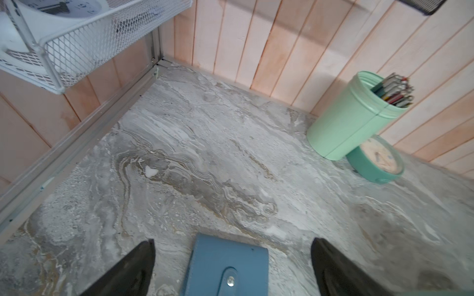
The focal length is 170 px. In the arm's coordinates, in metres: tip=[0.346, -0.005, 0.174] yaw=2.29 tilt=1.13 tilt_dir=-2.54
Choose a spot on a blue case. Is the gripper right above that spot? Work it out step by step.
Blue case: at (226, 264)
Spot straight below the gripper: (203, 266)
Gap right in the picture ≈ 0.029 m
Gap up in the picture ≈ 0.003 m
Picture right, in the arm's axes = (cos(yaw), sin(yaw)) = (cos(2.29), sin(2.29)) = (-0.659, 0.752)
Picture up, in the arm's axes = (-sin(yaw), cos(yaw)) = (-0.752, -0.659)
Move = gap right × picture right + gap up × picture up = 0.029 × (-0.659, 0.752) + 0.003 × (-0.752, -0.659) = (-0.021, 0.020) m
New position = tip + move = (0.346, -0.005) + (-0.021, 0.020) = (0.325, 0.015) m
Length of the move = √((-0.021)² + 0.020²) = 0.029 m
Lined up (within 0.02 m)? 0.029 ≥ 0.02, so no
